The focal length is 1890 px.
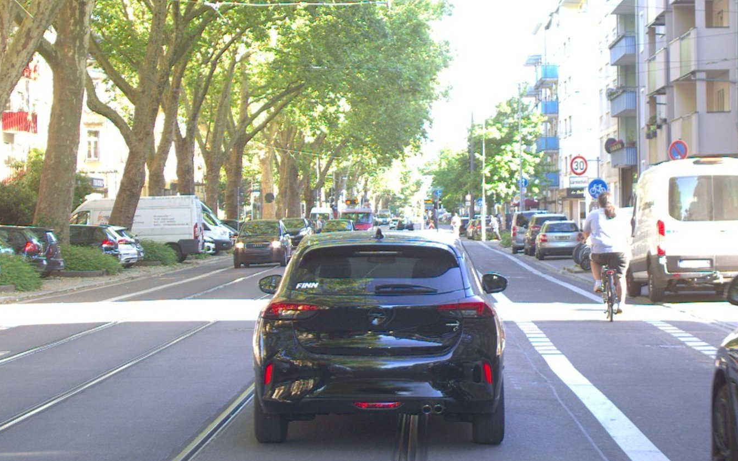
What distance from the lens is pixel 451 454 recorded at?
12.3 meters

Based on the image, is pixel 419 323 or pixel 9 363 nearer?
pixel 419 323

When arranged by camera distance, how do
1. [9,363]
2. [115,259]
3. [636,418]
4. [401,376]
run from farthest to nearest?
1. [115,259]
2. [9,363]
3. [636,418]
4. [401,376]

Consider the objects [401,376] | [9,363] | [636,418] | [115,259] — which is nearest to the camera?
[401,376]

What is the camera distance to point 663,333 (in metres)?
24.8

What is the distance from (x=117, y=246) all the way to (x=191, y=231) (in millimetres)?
14247

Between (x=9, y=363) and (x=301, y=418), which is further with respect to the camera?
(x=9, y=363)

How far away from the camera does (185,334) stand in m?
24.8

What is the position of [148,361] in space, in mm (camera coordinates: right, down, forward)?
(-2355, 1394, 20199)

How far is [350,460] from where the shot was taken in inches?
472

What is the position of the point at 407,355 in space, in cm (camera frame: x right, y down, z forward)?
(24, 78, 1197)

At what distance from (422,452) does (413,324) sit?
3.67 ft

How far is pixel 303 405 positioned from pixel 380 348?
0.60 meters

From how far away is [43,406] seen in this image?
15616 mm

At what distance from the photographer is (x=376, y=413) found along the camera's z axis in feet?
38.6

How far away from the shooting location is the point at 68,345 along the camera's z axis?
23.0m

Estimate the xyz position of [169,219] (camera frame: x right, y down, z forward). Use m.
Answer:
(-7.32, -0.41, 69.35)

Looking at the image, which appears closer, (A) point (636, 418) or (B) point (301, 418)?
(B) point (301, 418)

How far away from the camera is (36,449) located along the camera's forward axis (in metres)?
12.7

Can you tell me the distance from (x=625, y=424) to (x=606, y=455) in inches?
77.8

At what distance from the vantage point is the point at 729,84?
68.5 meters

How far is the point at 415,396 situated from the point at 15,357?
10284 mm

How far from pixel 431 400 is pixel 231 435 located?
7.21ft
